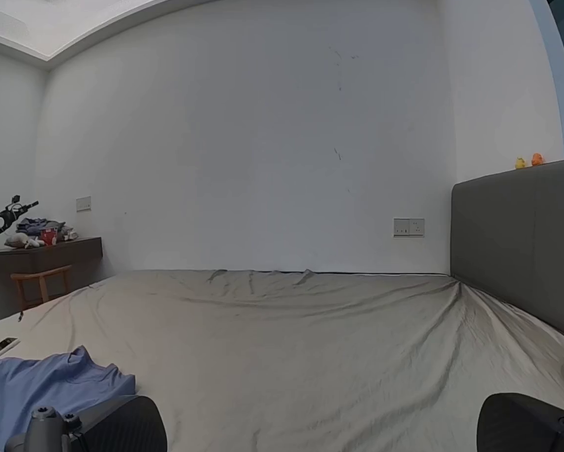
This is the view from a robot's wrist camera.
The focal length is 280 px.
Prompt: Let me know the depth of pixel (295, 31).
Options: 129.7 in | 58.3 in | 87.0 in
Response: 58.3 in

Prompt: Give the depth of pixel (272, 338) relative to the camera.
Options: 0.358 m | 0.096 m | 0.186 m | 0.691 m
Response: 0.691 m

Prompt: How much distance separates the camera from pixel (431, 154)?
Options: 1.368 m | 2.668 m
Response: 1.368 m

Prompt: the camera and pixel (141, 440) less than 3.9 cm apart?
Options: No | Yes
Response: No

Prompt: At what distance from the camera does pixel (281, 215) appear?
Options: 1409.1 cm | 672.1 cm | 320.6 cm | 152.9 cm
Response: 152.9 cm

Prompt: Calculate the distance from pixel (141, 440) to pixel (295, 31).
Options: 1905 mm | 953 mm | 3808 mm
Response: 1905 mm

